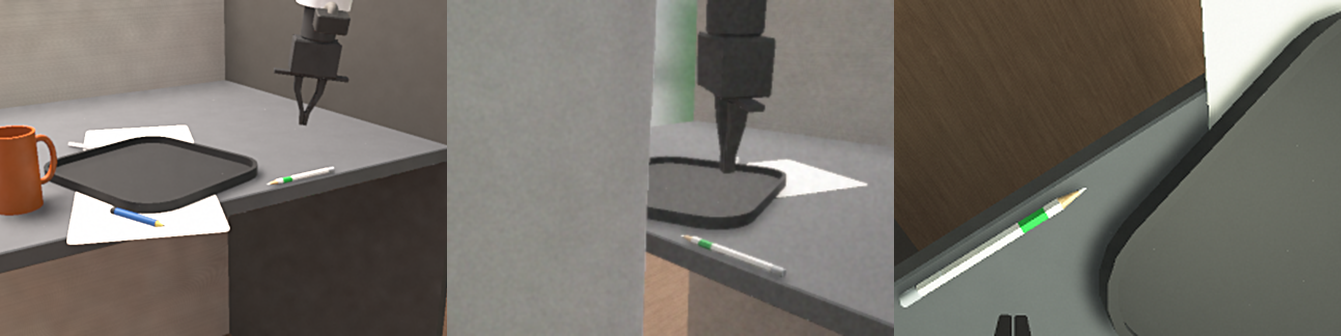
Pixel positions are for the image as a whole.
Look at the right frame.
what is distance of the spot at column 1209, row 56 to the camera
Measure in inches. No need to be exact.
Maybe 11in.
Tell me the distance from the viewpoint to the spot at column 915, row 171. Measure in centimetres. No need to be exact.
Roughly 104cm from the viewpoint.
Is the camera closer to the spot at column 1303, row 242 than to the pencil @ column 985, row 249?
nope
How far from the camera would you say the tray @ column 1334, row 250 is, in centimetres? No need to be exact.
That's 35cm.
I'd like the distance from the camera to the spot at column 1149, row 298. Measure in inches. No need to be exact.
12in or so.
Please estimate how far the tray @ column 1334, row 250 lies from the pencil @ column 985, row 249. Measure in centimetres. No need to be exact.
The distance is about 24cm.
